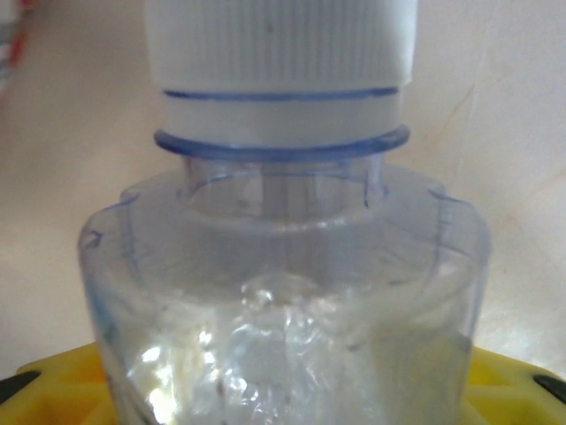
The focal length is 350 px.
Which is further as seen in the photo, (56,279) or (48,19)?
(56,279)

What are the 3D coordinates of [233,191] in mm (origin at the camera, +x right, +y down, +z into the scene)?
(-12, -5, 90)

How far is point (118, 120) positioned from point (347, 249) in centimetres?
6.6

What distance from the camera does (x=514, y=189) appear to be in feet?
0.29

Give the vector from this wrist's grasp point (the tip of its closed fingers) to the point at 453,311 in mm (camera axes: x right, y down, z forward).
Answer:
(49, -5, 6)

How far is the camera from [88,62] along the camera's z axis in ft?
0.26

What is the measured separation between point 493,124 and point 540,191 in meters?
0.02

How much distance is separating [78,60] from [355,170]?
0.233 feet

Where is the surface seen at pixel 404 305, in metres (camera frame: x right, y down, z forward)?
(0.033, 0.025, 0.092)

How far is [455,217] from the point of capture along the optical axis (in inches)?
3.65

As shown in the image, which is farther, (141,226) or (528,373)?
(141,226)

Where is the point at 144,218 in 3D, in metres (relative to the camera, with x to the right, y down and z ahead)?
(-0.037, 0.002, 0.095)

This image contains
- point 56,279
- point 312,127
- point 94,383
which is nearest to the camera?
point 94,383

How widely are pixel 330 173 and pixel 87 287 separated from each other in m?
0.07

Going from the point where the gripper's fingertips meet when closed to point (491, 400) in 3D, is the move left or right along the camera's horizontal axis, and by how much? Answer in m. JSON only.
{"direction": "right", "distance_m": 0.034}

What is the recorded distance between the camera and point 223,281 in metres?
0.09

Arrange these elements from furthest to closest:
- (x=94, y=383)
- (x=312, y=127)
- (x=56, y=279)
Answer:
(x=56, y=279), (x=312, y=127), (x=94, y=383)

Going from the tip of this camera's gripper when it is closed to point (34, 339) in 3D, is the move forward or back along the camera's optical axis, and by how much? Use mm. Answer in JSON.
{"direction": "forward", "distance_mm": 20}

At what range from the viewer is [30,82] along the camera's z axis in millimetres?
84

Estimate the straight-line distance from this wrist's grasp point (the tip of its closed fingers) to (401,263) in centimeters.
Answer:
3.7

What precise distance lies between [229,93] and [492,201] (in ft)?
0.24

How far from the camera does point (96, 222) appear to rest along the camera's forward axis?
96 mm

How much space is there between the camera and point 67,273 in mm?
104

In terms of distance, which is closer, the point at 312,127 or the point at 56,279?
the point at 312,127

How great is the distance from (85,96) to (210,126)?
3.1cm

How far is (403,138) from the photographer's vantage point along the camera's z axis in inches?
3.32

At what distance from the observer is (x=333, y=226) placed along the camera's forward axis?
3.65 inches
